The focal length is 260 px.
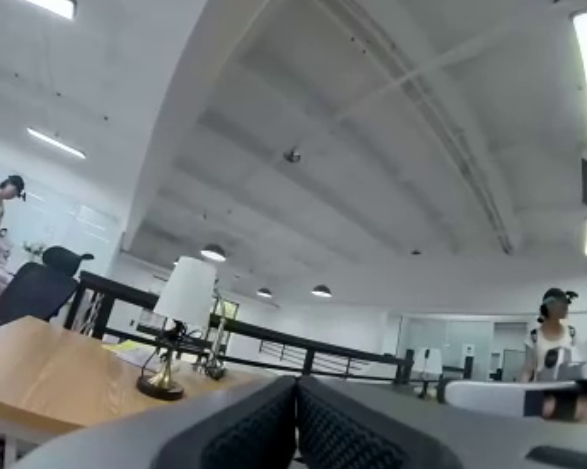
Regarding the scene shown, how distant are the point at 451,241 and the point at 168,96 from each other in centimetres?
542.2

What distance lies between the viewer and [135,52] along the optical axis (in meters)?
2.599

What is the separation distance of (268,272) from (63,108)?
18.892ft

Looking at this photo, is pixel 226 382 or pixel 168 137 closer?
pixel 226 382

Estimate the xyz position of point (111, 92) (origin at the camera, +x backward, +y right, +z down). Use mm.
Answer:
(-3236, -2766, -2238)

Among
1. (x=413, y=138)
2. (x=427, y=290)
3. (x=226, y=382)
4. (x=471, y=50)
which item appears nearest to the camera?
(x=226, y=382)

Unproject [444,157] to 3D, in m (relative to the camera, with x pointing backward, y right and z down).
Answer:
(-3.081, 1.970, -1.024)

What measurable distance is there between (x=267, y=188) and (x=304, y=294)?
2953 millimetres

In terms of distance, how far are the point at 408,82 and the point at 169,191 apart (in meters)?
4.959

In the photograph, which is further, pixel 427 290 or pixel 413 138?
pixel 427 290

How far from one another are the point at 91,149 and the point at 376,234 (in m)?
6.263

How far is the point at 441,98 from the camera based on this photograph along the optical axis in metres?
2.237

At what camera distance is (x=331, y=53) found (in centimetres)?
230.4

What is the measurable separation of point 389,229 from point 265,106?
337.3 centimetres

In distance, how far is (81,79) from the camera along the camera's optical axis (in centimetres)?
297.8

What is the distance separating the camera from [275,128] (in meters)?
3.501

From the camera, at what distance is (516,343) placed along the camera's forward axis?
440.4 cm

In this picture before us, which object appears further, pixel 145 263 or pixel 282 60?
pixel 145 263

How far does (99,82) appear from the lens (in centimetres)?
304.8

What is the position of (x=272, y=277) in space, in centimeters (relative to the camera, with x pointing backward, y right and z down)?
(-661.1, -55.3, 110.8)

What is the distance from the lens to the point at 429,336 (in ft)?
17.919

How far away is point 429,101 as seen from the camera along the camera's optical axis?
2.244 meters

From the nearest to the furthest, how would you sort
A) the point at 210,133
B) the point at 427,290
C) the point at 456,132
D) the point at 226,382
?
the point at 226,382, the point at 456,132, the point at 210,133, the point at 427,290
